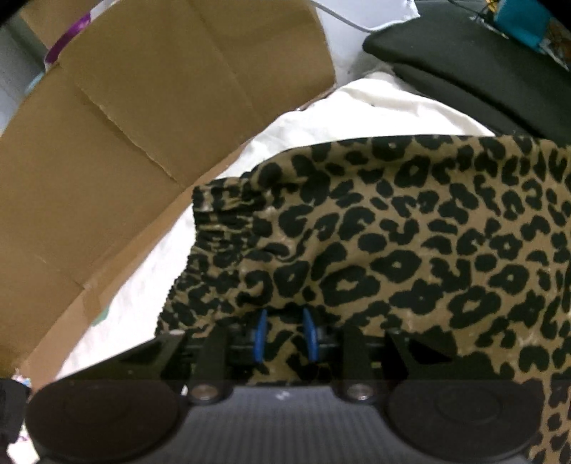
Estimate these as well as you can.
The range from the camera to the flattened cardboard sheet at (117, 142) is 8.0 inches.
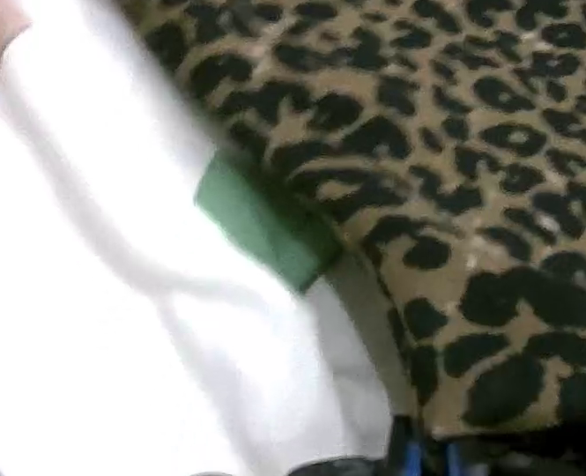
The range from the camera to the surface at (91, 182) is 8.2 inches.
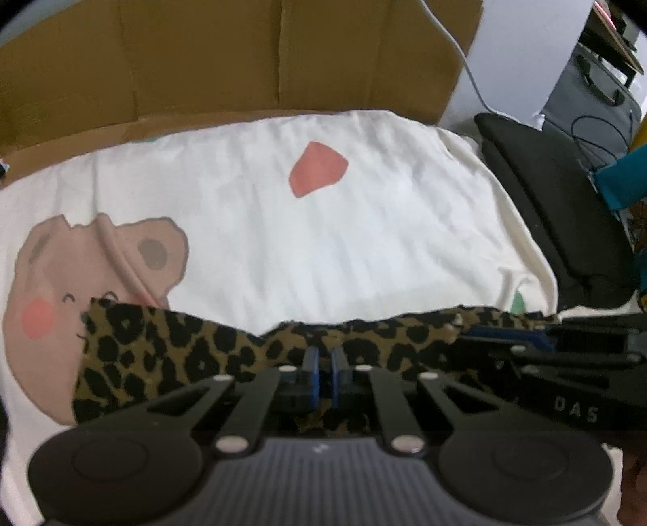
The range from the camera to the cardboard wall at (242, 61) is 10.3 inches.
